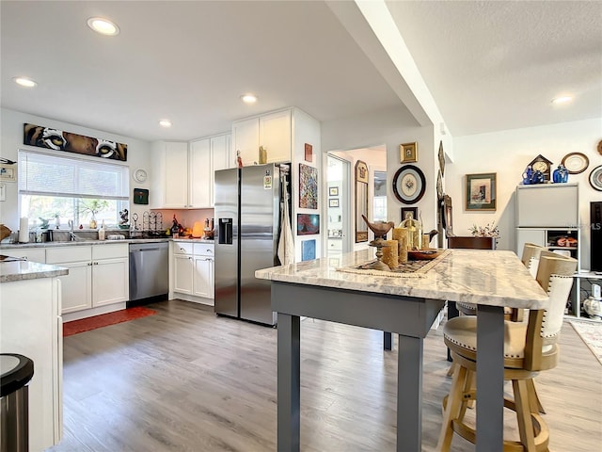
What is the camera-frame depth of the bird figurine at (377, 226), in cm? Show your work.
Edges: (361, 216), (394, 224)
Physical size across the line of sight: about 16.7 cm
Apparent size = sqrt((394 - 361)^2 + (224 - 216)^2) = 34 px
Focal length: about 310 px
Distance from the camera = focal length * physical size / apparent size = 310 * 16.7 / 34 = 152.3 cm
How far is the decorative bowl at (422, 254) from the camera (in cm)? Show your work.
Edges: (407, 253), (441, 253)
Physical size across the line of sight: about 19.8 cm
Apparent size = 441 - 407 = 34 px
Distance from the camera = focal length * physical size / apparent size = 310 * 19.8 / 34 = 180.5 cm
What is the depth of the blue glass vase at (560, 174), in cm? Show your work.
Edges: (560, 164), (560, 183)
Physical size across the line of sight: about 24.1 cm
Apparent size = 183 - 164 = 19 px
Distance from the camera = focal length * physical size / apparent size = 310 * 24.1 / 19 = 393.2 cm
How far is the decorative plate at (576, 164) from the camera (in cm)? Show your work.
Edges: (561, 163), (589, 163)
Physical size across the line of sight: about 36.9 cm
Apparent size = 589 - 561 = 28 px
Distance from the camera = focal length * physical size / apparent size = 310 * 36.9 / 28 = 408.5 cm
